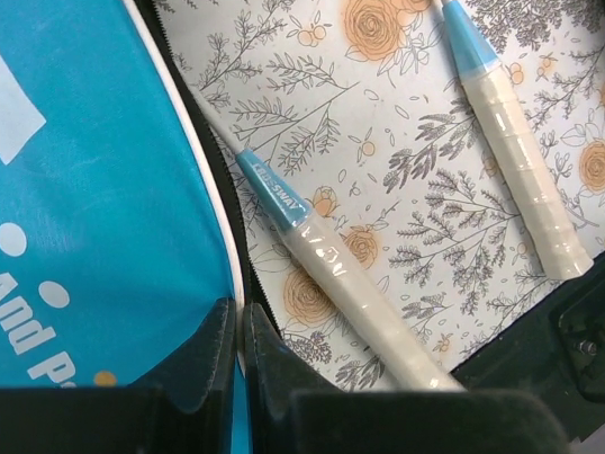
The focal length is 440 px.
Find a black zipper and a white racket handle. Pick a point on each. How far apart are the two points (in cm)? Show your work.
Black zipper: at (216, 162), depth: about 12.8 cm
White racket handle: at (563, 256), depth: about 30.8 cm
Offset in the image plane: about 23.5 cm
Depth offset = 30.8 - 12.8 = 18.0 cm
Total distance = sqrt(offset in the image plane^2 + depth offset^2) = sqrt(23.5^2 + 18.0^2) = 29.6 cm
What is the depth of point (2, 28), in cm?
12.2
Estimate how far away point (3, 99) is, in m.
0.129
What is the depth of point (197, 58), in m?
0.243
